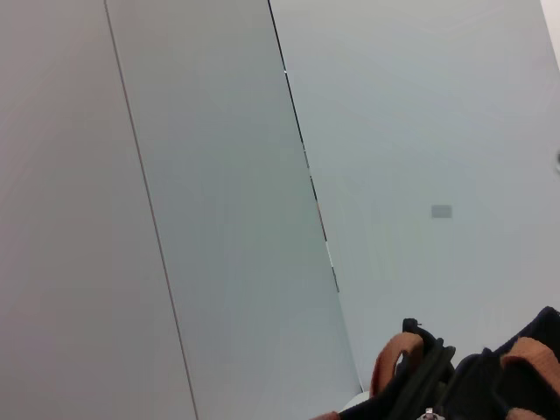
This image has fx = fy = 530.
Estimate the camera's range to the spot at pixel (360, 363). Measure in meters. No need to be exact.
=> Roughly 0.91 m.
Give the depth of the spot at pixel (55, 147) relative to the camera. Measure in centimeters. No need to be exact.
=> I'd estimate 49 cm.
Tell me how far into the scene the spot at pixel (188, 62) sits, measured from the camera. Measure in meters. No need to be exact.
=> The camera is 0.71 m from the spot at pixel (188, 62).
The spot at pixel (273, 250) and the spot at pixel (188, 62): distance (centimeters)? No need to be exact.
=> Straight line: 28 cm.
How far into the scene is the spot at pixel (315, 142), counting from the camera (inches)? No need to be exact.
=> 37 in from the camera.
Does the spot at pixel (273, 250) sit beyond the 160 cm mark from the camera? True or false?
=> False
